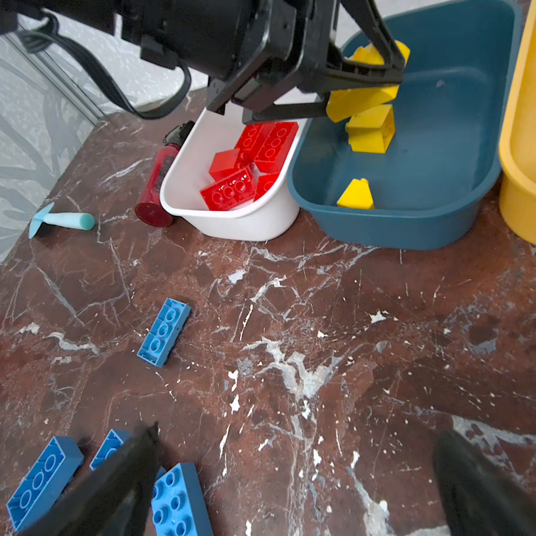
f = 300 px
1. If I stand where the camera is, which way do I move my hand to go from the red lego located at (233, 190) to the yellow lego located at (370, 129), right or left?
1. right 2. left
1.
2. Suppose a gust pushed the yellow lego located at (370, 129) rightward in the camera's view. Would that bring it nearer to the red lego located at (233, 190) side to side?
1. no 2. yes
1.
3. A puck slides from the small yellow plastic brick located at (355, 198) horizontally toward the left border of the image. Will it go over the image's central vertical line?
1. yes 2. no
1.
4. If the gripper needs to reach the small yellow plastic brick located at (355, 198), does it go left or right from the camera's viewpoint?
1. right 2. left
1.
